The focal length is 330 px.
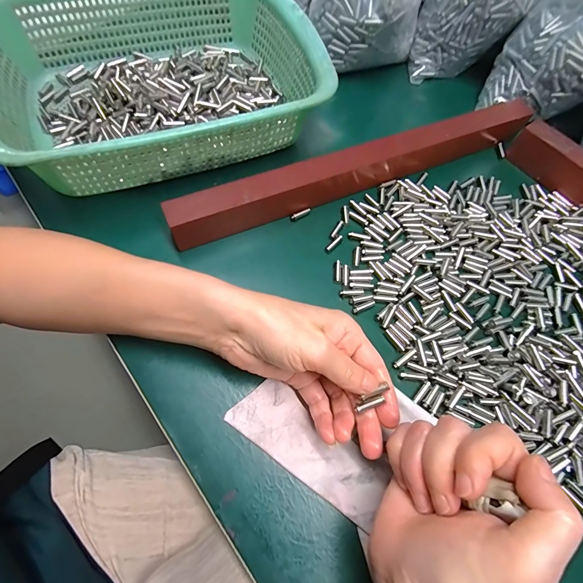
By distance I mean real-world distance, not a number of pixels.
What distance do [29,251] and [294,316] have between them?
0.620 feet

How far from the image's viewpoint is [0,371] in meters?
0.413

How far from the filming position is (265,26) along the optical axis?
36.6cm

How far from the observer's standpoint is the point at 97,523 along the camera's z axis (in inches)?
12.54

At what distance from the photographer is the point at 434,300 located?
0.286 metres

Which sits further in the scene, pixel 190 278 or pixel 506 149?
pixel 506 149

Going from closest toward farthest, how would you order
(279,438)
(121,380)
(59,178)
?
(279,438) → (59,178) → (121,380)

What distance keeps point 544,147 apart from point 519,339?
0.701 feet

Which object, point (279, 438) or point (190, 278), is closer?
point (190, 278)

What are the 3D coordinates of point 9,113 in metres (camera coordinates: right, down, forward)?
(-0.244, -0.154, 0.284)

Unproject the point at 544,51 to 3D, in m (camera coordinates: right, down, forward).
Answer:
(0.262, -0.249, 0.341)

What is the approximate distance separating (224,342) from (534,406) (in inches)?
9.20

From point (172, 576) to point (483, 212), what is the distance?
441 mm

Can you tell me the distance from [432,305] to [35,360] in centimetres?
49.2

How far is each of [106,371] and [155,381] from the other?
0.979ft

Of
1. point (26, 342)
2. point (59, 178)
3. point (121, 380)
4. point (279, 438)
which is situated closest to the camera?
point (279, 438)

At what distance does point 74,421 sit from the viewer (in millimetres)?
458

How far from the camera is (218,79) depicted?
0.334 metres

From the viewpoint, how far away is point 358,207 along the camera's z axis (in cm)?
32.3

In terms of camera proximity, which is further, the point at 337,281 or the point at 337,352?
the point at 337,281

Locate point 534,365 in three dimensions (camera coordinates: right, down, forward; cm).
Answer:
(19.2, 5.8, 25.9)

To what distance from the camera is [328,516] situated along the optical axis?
0.214m

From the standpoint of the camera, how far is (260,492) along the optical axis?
0.711 feet
